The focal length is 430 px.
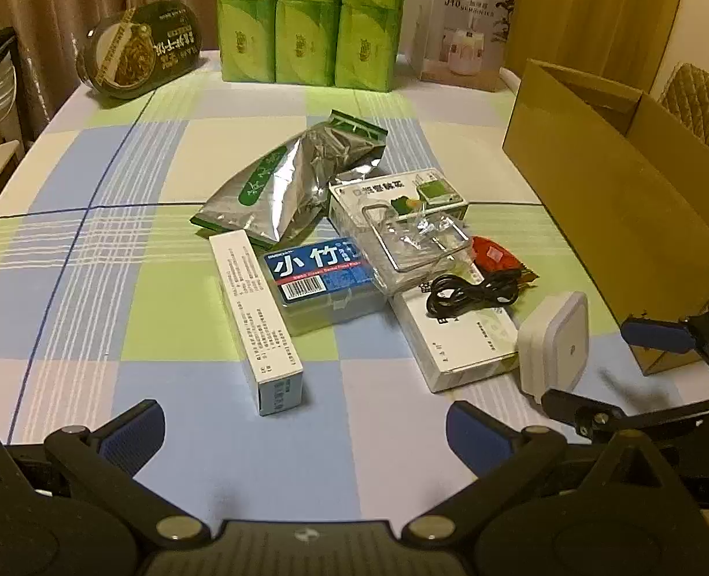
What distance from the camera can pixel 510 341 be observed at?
0.272 metres

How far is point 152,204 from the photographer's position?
35.9cm

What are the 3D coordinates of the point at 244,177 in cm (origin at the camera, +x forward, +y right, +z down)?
(34.1, -9.0, -9.2)

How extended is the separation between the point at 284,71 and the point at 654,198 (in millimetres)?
486

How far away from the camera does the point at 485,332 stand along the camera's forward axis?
0.900 feet

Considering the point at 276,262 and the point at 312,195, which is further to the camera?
the point at 312,195

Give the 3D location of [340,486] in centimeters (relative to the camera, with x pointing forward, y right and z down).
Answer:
(21.9, -0.6, 10.8)

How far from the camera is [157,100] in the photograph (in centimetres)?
49.8

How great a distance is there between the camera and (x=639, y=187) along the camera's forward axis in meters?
0.288

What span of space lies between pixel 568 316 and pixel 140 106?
21.36 inches

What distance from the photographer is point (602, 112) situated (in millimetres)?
468

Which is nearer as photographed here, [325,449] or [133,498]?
[133,498]

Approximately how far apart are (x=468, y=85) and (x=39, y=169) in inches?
24.58

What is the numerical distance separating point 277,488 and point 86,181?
0.357 meters

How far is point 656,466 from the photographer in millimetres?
69

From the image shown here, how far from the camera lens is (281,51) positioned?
52.4 centimetres

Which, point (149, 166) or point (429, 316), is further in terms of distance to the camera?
point (149, 166)
